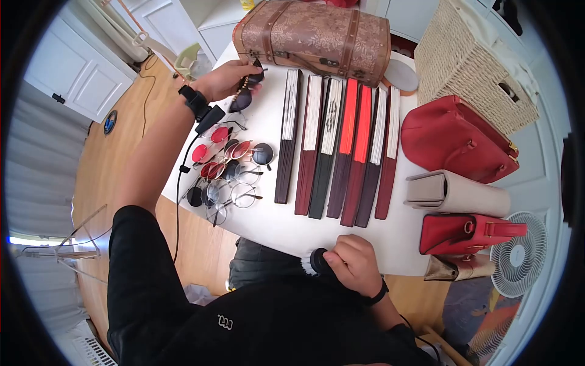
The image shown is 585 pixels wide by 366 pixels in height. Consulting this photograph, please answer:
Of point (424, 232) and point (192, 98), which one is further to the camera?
point (424, 232)

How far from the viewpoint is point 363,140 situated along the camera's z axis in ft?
1.212

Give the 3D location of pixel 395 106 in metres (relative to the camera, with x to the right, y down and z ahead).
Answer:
(0.250, -0.175, 0.368)

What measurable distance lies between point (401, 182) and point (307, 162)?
216 mm

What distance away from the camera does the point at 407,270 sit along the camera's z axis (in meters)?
0.322

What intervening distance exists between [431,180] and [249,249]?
1.548 ft

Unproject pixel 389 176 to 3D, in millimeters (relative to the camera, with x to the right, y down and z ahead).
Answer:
(210, -9, 358)

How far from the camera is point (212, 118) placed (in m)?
0.342

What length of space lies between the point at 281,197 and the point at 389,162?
0.242 m

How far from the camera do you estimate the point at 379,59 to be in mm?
298

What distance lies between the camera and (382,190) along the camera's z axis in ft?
1.173

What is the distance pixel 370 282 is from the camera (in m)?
0.280

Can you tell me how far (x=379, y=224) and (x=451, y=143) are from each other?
0.727ft

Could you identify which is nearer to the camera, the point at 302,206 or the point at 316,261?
the point at 316,261

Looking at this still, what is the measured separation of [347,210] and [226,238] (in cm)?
91.6

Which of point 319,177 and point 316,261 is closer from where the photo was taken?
point 316,261

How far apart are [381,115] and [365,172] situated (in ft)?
0.456

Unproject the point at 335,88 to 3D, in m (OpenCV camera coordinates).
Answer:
(0.105, -0.215, 0.391)

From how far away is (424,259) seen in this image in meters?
0.326

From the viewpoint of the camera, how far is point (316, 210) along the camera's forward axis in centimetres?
36.6

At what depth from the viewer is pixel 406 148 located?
360 mm
